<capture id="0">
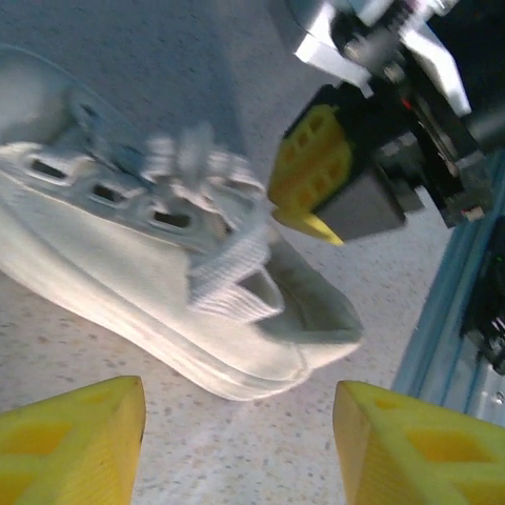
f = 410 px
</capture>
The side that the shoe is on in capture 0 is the left.
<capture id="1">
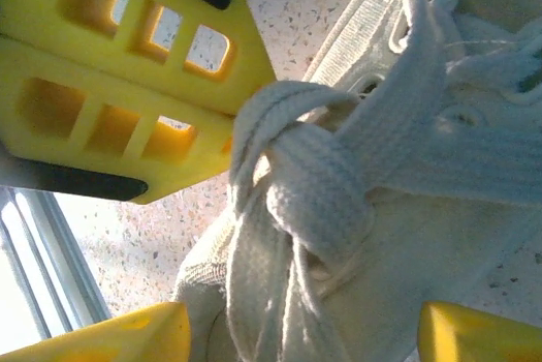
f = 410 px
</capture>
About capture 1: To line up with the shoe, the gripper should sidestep right.
